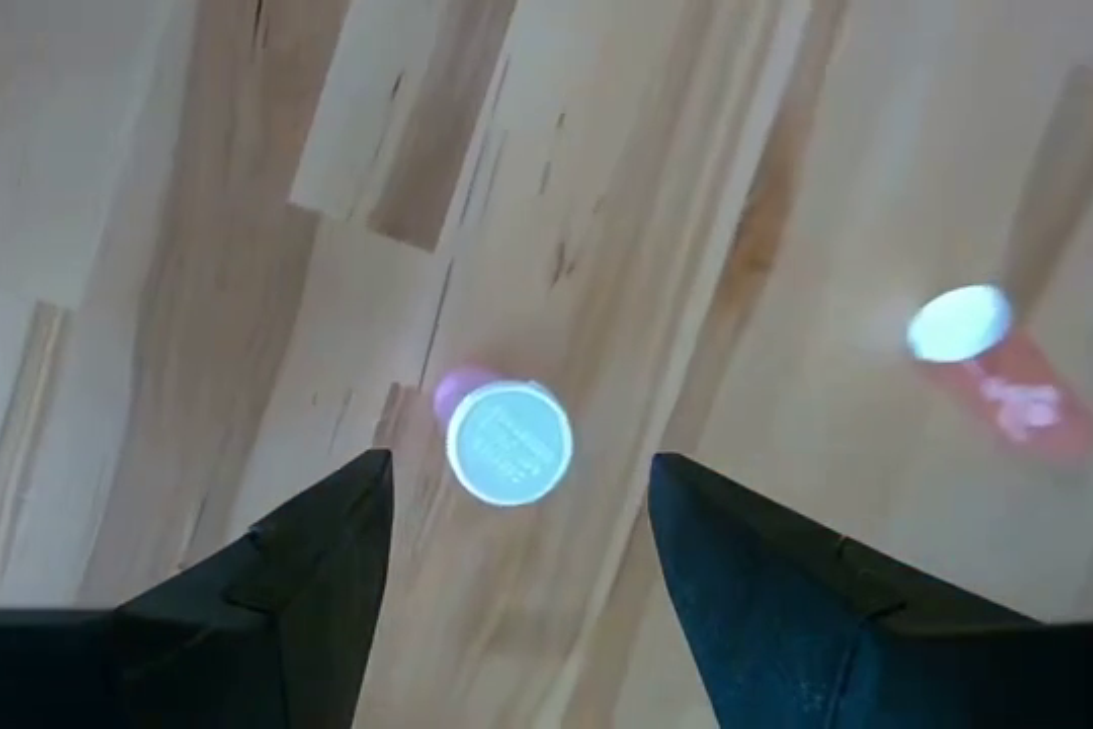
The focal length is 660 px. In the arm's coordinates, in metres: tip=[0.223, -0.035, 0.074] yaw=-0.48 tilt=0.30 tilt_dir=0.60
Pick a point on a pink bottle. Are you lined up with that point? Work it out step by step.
Pink bottle: pixel (507, 440)
Spot straight below the gripper: (502, 449)
Gap right in the picture: about 0.001 m
Gap up in the picture: about 0.002 m
Picture right, in the arm's axes = (cos(yaw), sin(yaw)) = (cos(-0.48), sin(-0.48)) = (0.887, -0.462)
Picture up, in the arm's axes = (-sin(yaw), cos(yaw)) = (0.462, 0.887)
Move = gap right * picture right + gap up * picture up = 0.001 * (0.887, -0.462) + 0.002 * (0.462, 0.887) = (0.002, 0.001) m
Target = tip + move = (0.223, -0.035) + (0.002, 0.001) = (0.225, -0.034) m
Length of the move = sqrt(0.002^2 + 0.001^2) = 0.002 m
Lined up (within 0.02 m)? 0.002 < 0.02, so yes
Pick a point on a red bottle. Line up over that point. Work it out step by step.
Red bottle: pixel (1000, 365)
Spot straight below the gripper: (502, 449)
Gap right in the picture: about 0.195 m
Gap up in the picture: about 0.009 m
Picture right, in the arm's axes = (cos(yaw), sin(yaw)) = (cos(-0.48), sin(-0.48)) = (0.887, -0.462)
Picture up, in the arm's axes = (-sin(yaw), cos(yaw)) = (0.462, 0.887)
Move = gap right * picture right + gap up * picture up = 0.195 * (0.887, -0.462) + 0.009 * (0.462, 0.887) = (0.177, -0.082) m
Target = tip + move = (0.223, -0.035) + (0.177, -0.082) = (0.400, -0.117) m
Length of the move = sqrt(0.177^2 + (-0.082)^2) = 0.195 m
Lined up before the move (within 0.02 m)? 0.195 >= 0.02, so no
